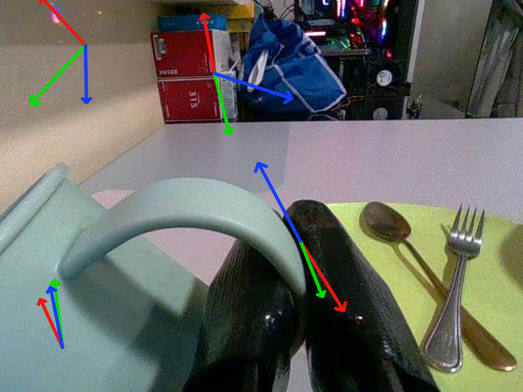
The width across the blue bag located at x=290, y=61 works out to 11 inches.
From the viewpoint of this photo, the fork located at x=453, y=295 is 9 inches away.
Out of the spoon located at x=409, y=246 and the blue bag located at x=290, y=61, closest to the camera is the spoon.
